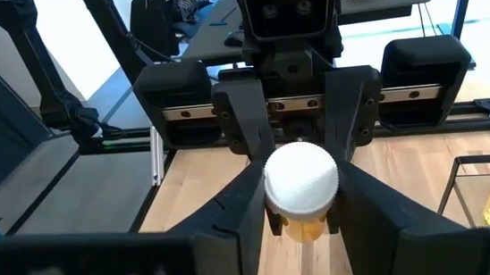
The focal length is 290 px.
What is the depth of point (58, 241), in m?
0.035
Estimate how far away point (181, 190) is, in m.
0.609
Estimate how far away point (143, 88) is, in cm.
16.8
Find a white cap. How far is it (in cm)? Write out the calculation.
Pixel: (300, 170)
Opposite edges: (301, 142), (301, 220)
Apparent size = 220 − 142 = 78 px
Actual size ≈ 2.6 cm
Depth = focal length × actual size ÷ apparent size = 290 × 2.6 ÷ 78 = 9.7 cm
